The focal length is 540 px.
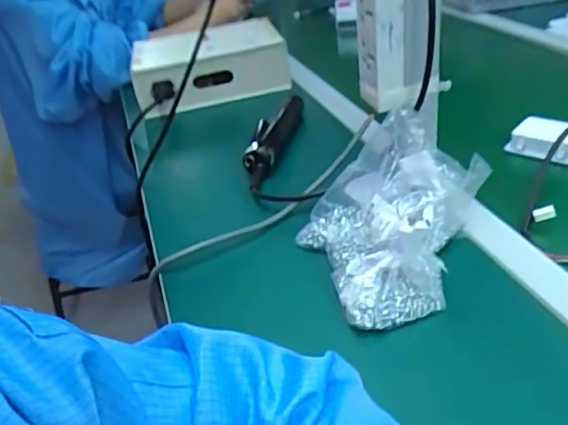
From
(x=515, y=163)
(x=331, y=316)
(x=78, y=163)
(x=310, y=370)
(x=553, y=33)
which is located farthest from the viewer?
(x=78, y=163)

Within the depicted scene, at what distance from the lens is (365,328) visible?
451 millimetres

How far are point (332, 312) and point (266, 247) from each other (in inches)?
3.92

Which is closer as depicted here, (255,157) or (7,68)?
(255,157)

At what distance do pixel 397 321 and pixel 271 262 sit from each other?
167 mm

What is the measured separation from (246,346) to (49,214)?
1348mm

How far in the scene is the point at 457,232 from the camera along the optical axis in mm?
538

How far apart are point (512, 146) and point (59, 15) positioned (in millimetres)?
921

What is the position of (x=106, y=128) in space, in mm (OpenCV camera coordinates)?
(-402, -190, 1247)

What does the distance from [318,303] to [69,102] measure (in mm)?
899

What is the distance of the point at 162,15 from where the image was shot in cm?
151.6

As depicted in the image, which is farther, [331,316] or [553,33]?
[553,33]

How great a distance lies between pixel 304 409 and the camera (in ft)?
0.95

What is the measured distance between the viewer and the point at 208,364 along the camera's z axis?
11.57 inches

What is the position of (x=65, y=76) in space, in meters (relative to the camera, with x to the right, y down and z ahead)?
(-0.464, -0.289, 1.176)

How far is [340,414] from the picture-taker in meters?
0.29

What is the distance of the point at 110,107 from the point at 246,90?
1.273ft

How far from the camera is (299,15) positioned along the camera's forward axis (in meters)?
1.60

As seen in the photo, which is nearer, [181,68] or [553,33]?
[181,68]

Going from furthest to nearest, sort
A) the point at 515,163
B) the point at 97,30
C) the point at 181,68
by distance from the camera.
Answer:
1. the point at 97,30
2. the point at 181,68
3. the point at 515,163

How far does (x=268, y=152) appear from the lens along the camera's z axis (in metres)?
0.69

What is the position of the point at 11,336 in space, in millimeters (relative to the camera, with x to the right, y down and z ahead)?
(-117, 53, 236)

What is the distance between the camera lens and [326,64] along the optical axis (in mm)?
1380
